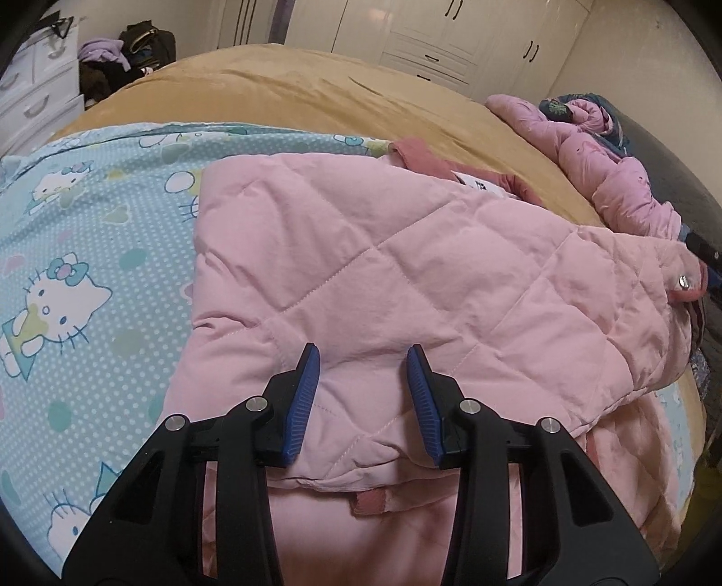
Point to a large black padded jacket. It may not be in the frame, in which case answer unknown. unknown
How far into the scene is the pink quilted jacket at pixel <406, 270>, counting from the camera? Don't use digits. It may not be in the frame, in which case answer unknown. Thirteen centimetres
